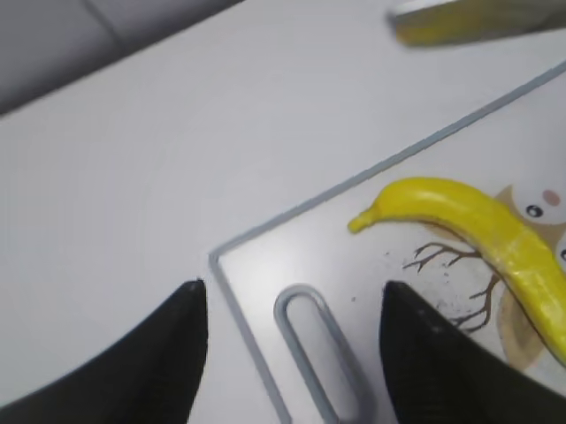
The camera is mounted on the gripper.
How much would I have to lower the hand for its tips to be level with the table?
~8.5 inches
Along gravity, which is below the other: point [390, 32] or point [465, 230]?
Point [390, 32]
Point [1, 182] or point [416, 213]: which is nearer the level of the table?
Point [1, 182]
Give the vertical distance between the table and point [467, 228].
~1.3 inches
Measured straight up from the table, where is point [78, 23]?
~1.3 inches
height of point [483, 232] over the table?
~1.3 inches
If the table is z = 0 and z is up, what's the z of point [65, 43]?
~0.8 inches
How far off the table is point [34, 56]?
~0.9 inches
